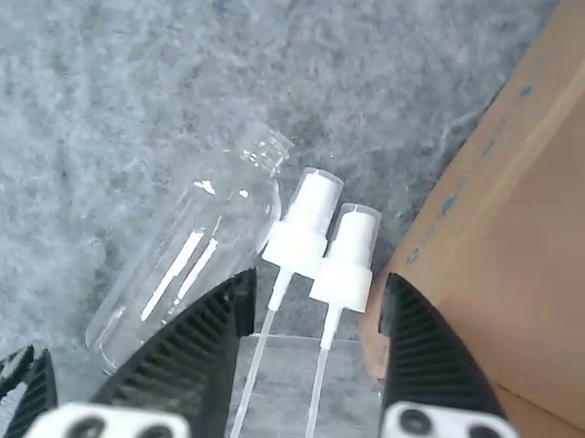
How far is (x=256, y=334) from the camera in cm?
19.2

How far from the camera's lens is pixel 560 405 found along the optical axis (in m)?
0.193

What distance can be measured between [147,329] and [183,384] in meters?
0.116

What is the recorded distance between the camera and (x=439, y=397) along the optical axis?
83mm

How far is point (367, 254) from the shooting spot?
0.552 feet

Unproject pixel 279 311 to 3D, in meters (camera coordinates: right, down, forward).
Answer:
(-0.010, 0.042, 0.188)

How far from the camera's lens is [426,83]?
0.160 m

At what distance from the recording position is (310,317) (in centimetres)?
18.9

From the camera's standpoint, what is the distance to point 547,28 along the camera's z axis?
0.150m

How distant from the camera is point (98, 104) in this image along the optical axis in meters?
0.164

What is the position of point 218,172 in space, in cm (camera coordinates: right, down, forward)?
(-3.4, -2.0, 17.1)

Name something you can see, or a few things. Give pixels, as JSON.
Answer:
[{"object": "clear bottle", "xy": [187, 265]}]

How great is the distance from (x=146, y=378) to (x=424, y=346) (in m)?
0.063

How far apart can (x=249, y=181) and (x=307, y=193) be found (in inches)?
1.02

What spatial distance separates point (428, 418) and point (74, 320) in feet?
0.566
